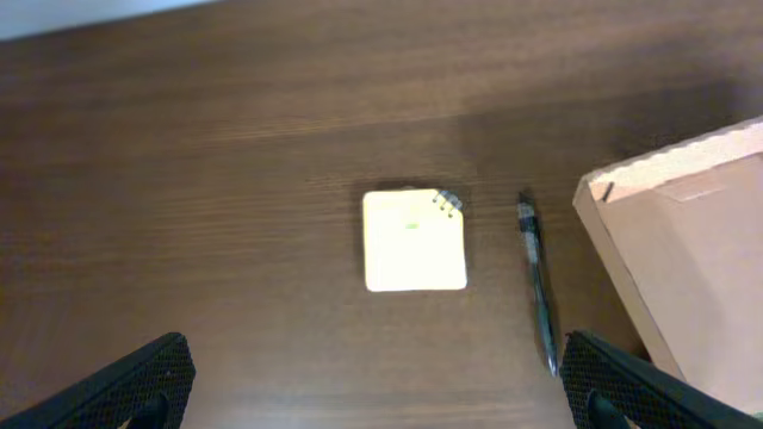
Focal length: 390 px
After swapping the pen near (x=539, y=286) with the lid near (x=690, y=238), is the pen near (x=539, y=286) on the right or left side of the lid near (x=690, y=238), as seen by the camera?
right

If every pixel's x is replaced by image width minus x, does the pen near (x=539, y=286) then sit to the left or right of the lid near (x=690, y=238)?
right

